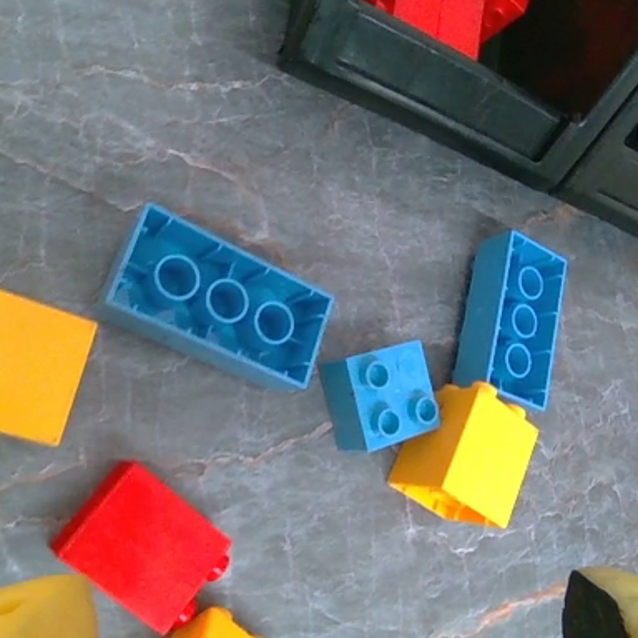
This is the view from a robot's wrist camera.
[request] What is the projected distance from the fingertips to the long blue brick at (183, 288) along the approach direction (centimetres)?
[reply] 11
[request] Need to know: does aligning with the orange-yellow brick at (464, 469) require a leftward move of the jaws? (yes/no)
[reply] no
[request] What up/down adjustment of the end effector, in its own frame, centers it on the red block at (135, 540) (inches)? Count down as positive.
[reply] 2
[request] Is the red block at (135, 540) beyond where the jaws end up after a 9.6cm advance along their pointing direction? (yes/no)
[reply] no
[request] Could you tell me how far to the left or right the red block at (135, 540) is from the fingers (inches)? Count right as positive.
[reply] -2
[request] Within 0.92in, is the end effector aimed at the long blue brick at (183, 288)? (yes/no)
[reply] no
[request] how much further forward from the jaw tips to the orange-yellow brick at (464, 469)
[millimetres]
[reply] 111
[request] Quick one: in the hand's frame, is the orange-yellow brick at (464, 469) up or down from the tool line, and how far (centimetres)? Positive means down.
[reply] 5
